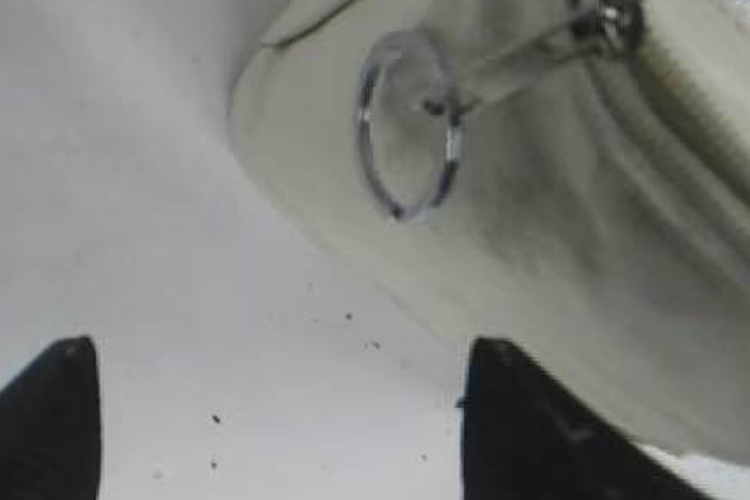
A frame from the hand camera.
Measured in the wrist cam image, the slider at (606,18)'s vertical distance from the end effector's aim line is 0.056m up.
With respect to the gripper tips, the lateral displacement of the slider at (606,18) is 0.039m right.
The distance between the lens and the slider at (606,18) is 0.105m.
